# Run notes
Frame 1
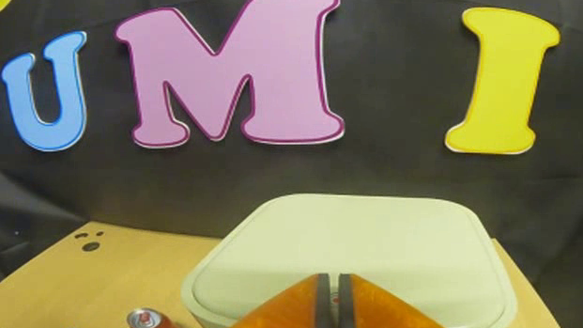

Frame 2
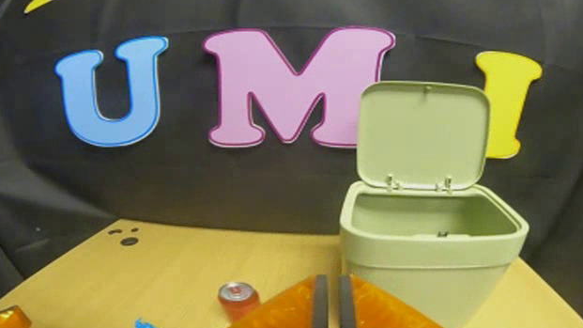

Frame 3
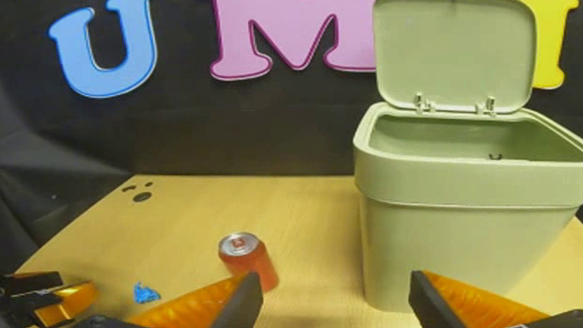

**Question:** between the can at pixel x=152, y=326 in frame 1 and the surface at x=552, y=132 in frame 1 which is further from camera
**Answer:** I'd go with the surface at x=552, y=132 in frame 1.

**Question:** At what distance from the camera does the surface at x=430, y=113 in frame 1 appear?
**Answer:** Somewhere near 38.6 cm.

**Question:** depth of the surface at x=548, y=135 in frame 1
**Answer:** Roughly 34.8 cm.

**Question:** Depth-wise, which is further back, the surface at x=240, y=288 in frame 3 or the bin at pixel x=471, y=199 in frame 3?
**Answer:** That's the bin at pixel x=471, y=199 in frame 3.

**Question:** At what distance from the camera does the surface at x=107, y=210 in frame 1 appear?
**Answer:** About 63.4 cm.

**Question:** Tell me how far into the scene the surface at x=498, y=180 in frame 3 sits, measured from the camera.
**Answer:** It's about 16.6 cm away.

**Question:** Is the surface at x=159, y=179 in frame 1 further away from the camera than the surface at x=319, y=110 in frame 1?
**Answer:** yes

